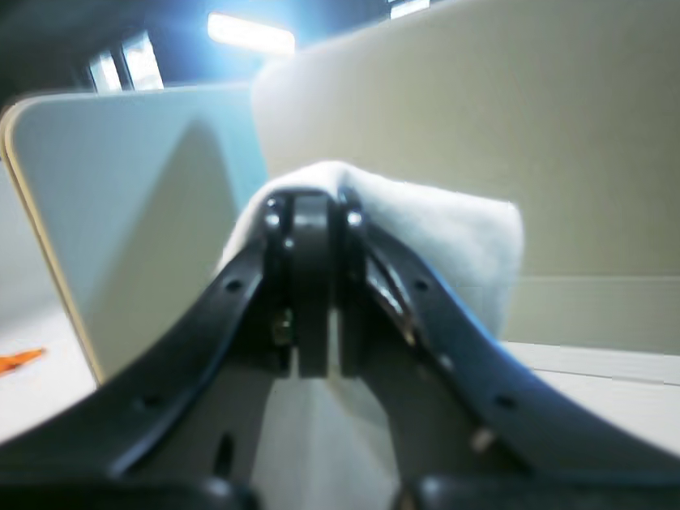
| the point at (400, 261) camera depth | 8.9 centimetres |
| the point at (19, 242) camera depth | 124.7 centimetres |
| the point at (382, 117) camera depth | 58.6 centimetres |
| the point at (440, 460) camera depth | 6.8 centimetres |
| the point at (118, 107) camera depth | 63.7 centimetres |
